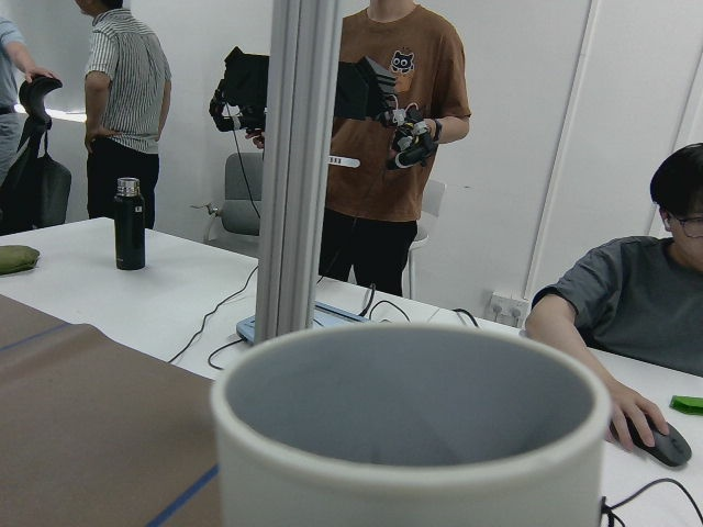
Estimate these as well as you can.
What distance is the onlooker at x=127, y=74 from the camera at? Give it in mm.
2119
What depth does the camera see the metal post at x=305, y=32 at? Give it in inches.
18.5
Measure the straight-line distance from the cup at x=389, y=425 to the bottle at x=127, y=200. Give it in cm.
122.8
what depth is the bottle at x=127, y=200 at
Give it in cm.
123.0
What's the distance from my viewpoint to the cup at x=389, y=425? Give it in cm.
15.3
